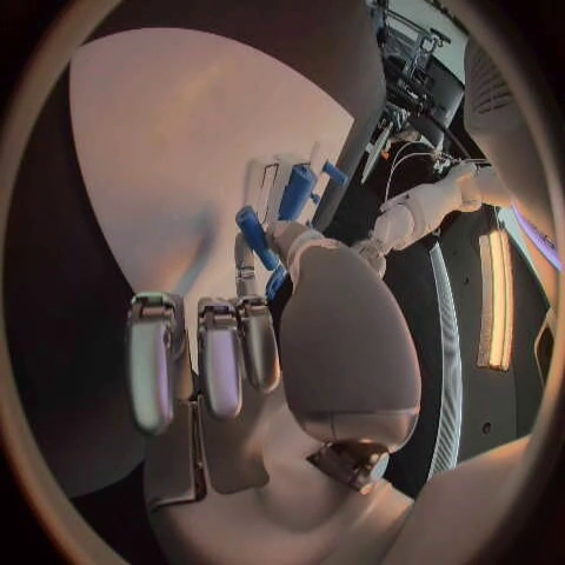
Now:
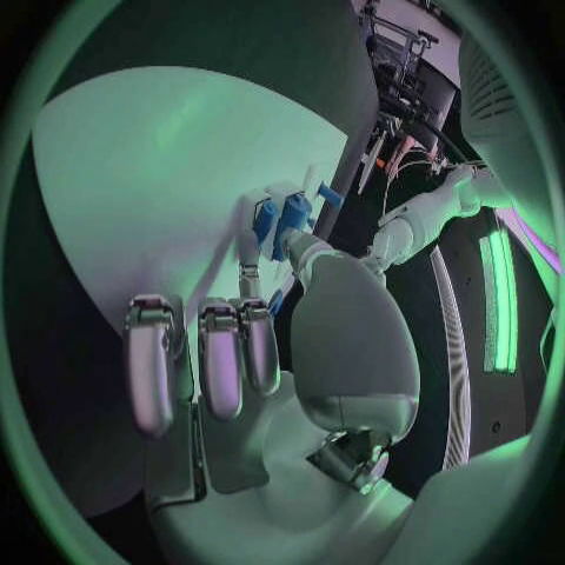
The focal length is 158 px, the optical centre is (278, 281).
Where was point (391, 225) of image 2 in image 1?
[393, 211]
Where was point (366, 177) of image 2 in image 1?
[370, 166]
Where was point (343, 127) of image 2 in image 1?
[350, 109]
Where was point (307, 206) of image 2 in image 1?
[313, 177]
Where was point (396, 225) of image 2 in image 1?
[397, 211]
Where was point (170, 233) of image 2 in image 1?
[185, 183]
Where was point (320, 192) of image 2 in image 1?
[325, 169]
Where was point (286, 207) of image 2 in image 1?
[293, 175]
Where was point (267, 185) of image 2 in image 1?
[276, 152]
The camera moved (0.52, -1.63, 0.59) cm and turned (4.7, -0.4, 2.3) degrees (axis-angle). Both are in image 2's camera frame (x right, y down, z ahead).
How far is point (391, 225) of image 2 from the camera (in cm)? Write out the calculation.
Match in image 1: (393, 211)
Lens distortion: too large to triangulate
Estimated depth ≈ 32.6 cm
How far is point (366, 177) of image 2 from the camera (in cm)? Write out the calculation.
Match in image 1: (370, 166)
Lens distortion: too large to triangulate
Estimated depth ≈ 141.0 cm
